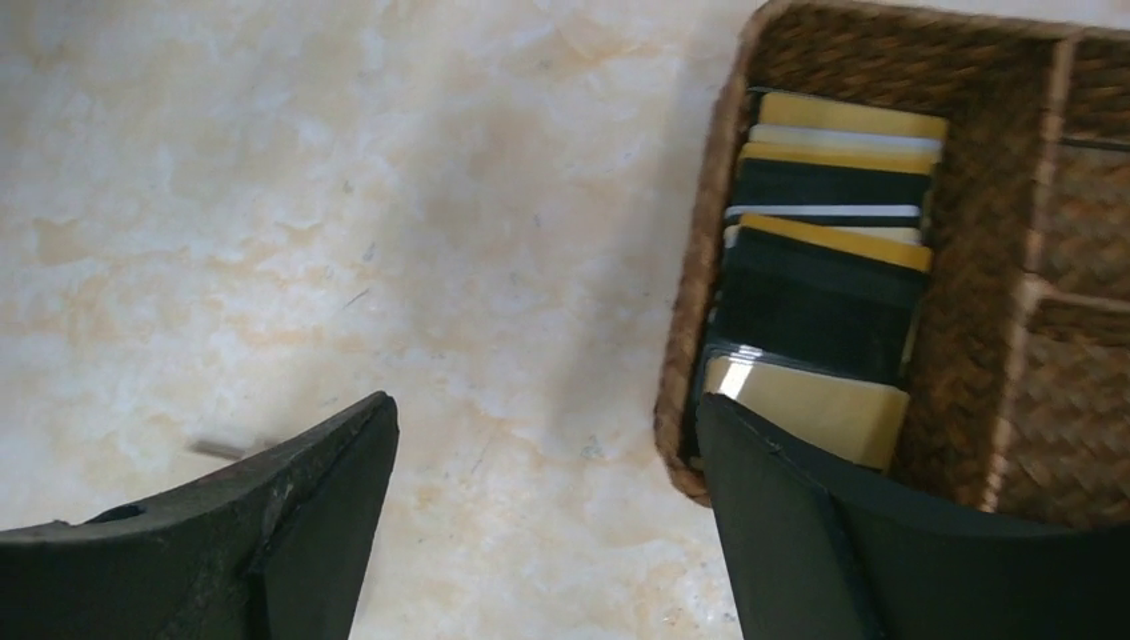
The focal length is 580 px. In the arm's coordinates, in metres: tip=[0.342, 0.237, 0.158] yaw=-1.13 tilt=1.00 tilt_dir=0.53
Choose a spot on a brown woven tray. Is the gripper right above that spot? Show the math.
Brown woven tray: at (692, 334)
Going straight down, the gripper lands at: (589, 399)
Error right in the picture ≈ 0.042 m
Error up in the picture ≈ 0.024 m
Picture right, in the arm's axes = (cos(yaw), sin(yaw)) = (cos(-1.13), sin(-1.13)) = (0.427, -0.904)
Picture up, in the arm's axes = (-sin(yaw), cos(yaw)) = (0.904, 0.427)
Move = error right * picture right + error up * picture up = 0.042 * (0.427, -0.904) + 0.024 * (0.904, 0.427) = (0.040, -0.028) m
New position = tip + move = (0.342, 0.237) + (0.040, -0.028) = (0.382, 0.209) m
Distance to move = sqrt(0.040^2 + (-0.028)^2) = 0.049 m
Lined up (within 0.02 m)? 0.049 >= 0.02, so no
